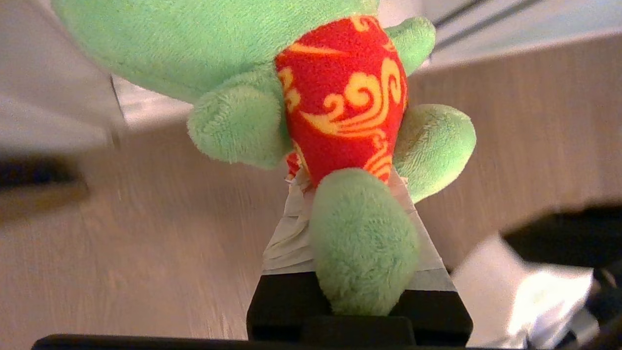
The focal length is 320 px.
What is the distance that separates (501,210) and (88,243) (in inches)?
47.12

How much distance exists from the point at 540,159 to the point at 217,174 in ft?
3.789

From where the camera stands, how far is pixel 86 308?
2.240ft

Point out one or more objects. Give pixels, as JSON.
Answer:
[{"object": "green plush toy", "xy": [244, 57]}]

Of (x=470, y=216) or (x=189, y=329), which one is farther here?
(x=470, y=216)

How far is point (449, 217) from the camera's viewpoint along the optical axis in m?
1.016

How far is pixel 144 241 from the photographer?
72.6cm

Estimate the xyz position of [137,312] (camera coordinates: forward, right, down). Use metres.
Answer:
(0.716, -0.392, 0.312)

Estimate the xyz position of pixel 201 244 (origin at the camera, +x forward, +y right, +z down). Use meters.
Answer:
(0.768, -0.262, 0.167)

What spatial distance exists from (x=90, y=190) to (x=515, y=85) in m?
1.338

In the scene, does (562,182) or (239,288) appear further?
(562,182)

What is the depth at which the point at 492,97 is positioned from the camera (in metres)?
1.099

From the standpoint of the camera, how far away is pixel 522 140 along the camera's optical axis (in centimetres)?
114.9

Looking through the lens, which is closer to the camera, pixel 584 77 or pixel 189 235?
pixel 189 235

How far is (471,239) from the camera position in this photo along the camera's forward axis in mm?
1036

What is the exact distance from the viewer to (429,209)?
39.06 inches

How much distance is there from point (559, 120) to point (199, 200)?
4.378ft

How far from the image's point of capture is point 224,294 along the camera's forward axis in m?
0.781
